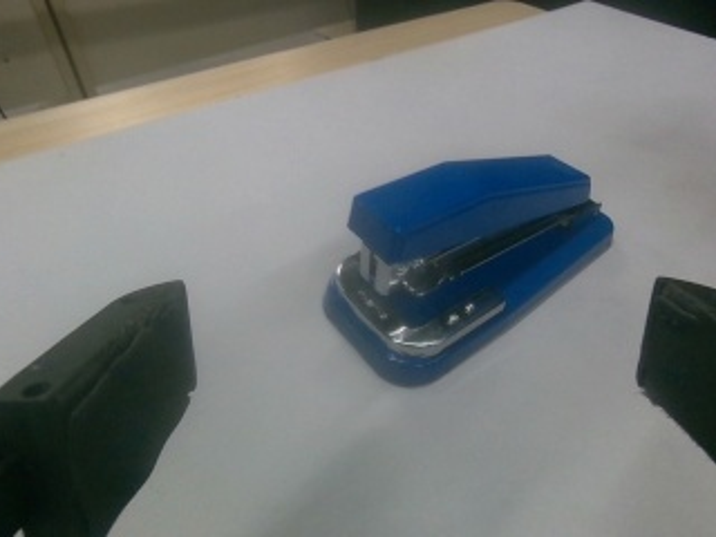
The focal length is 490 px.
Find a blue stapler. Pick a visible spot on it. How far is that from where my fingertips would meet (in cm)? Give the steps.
Where the fingertips would meet: pixel (408, 300), depth: about 11.4 cm
Blue stapler: pixel (479, 229), depth: about 16.6 cm
Forward = object depth - fingertip depth = 16.6 - 11.4 = 5.2 cm
Right of the fingertips: about 2.9 cm
Down from the fingertips: about -2.1 cm
Total distance = sqrt(forward^2 + right^2 + down^2) = sqrt(5.2^2 + 2.9^2 + (-2.1)^2) = 6.3 cm
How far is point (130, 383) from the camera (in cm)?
7.1
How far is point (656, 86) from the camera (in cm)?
35.3
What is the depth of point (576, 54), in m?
0.39
